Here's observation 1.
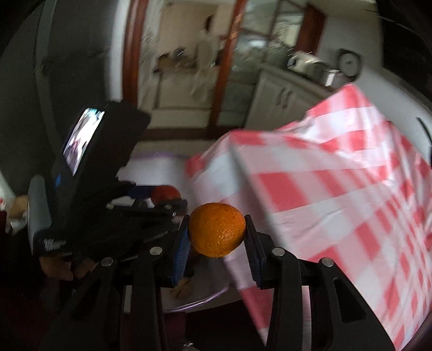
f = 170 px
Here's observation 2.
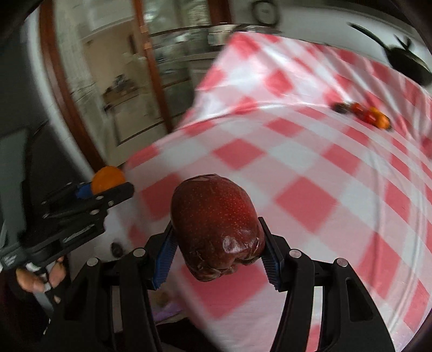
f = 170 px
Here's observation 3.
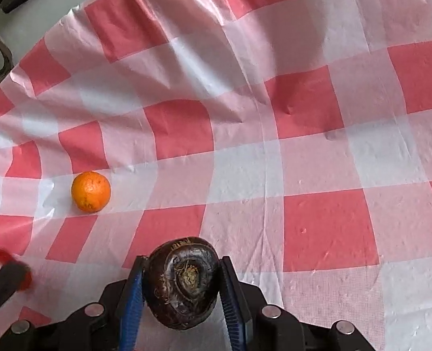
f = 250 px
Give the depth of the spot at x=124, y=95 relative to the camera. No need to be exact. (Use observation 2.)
3045 millimeters
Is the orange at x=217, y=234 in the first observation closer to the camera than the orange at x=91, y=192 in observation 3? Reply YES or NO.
YES
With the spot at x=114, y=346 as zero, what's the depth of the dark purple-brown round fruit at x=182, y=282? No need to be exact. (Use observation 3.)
43 millimeters
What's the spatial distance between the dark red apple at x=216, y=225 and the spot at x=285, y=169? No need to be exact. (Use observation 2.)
146 millimeters
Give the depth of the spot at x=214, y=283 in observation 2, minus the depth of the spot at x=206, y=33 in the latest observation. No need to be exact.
-39 millimeters
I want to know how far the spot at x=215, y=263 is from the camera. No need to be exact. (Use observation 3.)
110 millimeters
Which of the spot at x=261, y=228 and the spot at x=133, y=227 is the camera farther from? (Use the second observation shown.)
the spot at x=133, y=227
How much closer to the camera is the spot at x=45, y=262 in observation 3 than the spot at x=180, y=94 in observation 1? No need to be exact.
2130 millimeters
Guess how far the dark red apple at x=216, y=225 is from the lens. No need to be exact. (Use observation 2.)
79 millimeters
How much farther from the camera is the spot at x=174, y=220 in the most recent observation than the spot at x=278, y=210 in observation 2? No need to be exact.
27 millimeters
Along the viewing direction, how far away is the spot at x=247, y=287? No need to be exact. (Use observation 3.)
91 millimeters
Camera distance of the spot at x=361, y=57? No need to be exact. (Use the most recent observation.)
145 millimeters
